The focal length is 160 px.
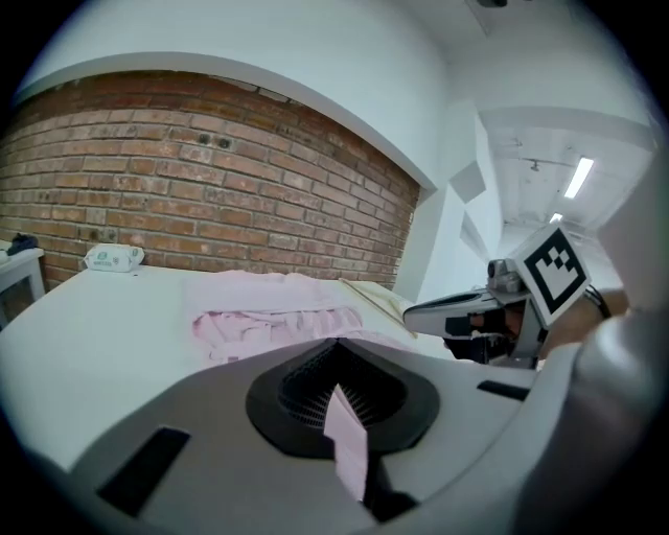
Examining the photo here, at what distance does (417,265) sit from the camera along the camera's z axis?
0.919 metres

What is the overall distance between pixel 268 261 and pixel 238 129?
48.5 cm

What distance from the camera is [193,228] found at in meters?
0.406

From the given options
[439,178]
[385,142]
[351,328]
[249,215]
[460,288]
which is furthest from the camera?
[460,288]

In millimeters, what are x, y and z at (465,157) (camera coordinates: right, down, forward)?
(768, -619, 660)

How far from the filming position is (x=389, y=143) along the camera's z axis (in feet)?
1.821

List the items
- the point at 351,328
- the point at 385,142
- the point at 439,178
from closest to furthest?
the point at 351,328 → the point at 385,142 → the point at 439,178

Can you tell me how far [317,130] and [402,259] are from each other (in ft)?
2.880

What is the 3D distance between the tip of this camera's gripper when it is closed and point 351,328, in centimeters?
24.9

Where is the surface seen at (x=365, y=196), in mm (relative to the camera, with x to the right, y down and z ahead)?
(150, -318, 723)

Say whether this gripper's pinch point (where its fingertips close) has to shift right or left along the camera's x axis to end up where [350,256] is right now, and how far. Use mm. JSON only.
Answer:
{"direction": "right", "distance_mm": 73}

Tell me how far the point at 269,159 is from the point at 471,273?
365.7 cm

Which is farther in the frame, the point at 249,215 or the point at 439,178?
the point at 439,178

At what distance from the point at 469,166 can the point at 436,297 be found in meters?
0.901

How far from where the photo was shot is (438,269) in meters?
0.945

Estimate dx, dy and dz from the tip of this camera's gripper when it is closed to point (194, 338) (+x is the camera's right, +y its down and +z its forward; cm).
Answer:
(-23.3, 6.9, 8.2)

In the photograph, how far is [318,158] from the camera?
0.555 m

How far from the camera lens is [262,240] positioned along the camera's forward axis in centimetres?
54.2

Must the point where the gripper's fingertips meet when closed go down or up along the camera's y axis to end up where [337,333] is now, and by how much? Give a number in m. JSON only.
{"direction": "down", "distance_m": 0.092}

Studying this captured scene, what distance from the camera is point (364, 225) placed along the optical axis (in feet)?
2.516

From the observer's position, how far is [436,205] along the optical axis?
2.742ft

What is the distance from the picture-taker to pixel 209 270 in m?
0.466

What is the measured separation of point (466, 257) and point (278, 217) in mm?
2704

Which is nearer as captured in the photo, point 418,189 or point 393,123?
point 393,123

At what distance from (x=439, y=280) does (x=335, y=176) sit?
96.9 centimetres

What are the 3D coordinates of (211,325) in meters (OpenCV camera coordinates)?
(-0.214, 0.110, 0.225)
